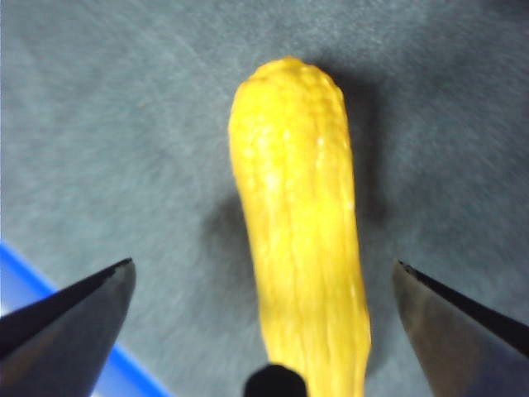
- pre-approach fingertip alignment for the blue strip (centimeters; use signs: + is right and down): (-7, 7)
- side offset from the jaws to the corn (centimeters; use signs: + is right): 1
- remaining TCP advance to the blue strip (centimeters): 3
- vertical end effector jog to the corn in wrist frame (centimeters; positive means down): -2
